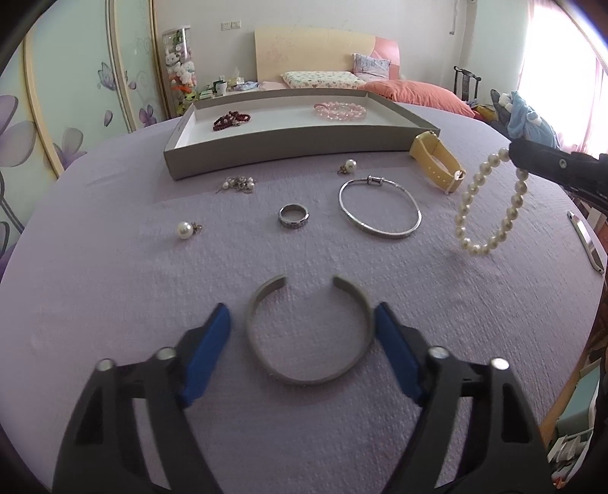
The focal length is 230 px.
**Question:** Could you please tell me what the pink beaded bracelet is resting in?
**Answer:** The shallow grey and white tray

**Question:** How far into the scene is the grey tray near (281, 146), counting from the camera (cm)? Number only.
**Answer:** 21.3

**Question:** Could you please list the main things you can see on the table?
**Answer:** Bracelets, a ring, earrings, a yellow band, a tray

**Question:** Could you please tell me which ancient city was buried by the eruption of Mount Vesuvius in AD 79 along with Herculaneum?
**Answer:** Pompeii was buried by that eruption along with Herculaneum.

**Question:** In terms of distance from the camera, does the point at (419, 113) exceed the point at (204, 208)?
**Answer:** Yep.

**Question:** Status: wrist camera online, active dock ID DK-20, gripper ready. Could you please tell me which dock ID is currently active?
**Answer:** The active dock ID is DK-20.

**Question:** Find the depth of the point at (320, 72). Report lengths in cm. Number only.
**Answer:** 166.2

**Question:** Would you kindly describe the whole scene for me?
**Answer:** Several pieces of jewellery are spread over a round table covered with a greyish-purple cloth, with a shallow tray towards the back. A gripper with blue pads is at an open silver cuff, and another dark arm at the right holds a string of white beads. Behind the table there is a bed with pillows and a bright curtained window.

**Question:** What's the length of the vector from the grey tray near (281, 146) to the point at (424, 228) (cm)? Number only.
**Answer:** 15.1

